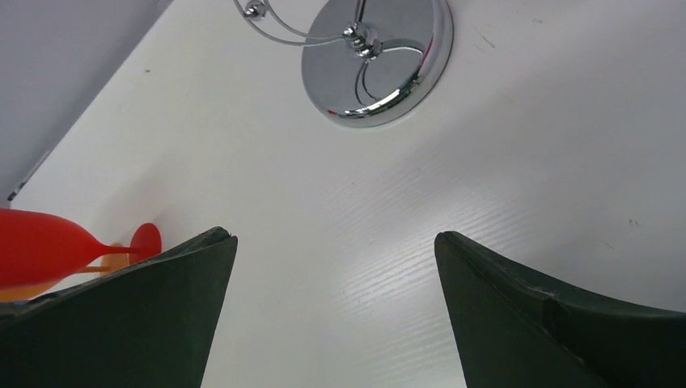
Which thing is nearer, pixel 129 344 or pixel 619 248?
pixel 129 344

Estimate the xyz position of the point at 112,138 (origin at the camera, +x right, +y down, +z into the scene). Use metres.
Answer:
(-0.375, -0.088, 0.568)

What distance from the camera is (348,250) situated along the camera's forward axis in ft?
1.010

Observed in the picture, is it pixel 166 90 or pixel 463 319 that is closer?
pixel 463 319

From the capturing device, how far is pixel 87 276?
53.8 centimetres

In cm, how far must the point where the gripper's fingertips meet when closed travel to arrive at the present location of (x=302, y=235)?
19.2

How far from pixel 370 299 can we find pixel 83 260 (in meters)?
0.328

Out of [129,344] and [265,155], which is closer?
[129,344]

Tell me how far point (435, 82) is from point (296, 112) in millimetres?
147

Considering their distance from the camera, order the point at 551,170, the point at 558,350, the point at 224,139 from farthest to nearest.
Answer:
the point at 224,139, the point at 551,170, the point at 558,350

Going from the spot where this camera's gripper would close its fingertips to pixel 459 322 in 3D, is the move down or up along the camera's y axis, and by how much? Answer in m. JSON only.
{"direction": "down", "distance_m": 0.027}

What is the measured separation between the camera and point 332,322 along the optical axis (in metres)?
0.305

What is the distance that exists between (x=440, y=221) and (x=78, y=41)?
64.3 cm

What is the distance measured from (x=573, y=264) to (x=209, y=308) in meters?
0.219

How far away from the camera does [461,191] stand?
264mm

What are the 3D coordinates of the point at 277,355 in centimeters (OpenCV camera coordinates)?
(-6.0, 15.5, 33.0)

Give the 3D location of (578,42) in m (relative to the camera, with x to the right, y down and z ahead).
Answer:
(0.164, -0.103, 0.238)

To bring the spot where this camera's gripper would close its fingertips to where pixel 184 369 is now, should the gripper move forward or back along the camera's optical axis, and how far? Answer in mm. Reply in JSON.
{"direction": "back", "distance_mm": 46}

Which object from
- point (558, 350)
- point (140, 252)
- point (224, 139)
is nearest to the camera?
point (558, 350)

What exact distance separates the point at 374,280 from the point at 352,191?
0.080 meters

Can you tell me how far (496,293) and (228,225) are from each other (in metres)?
0.343

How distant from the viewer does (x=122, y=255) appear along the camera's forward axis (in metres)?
0.493

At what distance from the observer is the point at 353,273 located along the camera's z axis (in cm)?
30.2

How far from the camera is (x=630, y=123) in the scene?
216 millimetres

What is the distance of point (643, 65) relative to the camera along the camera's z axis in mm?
217

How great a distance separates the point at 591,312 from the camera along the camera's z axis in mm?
60

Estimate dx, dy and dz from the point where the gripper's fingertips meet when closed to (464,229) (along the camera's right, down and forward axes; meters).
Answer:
(0.095, 0.010, 0.109)
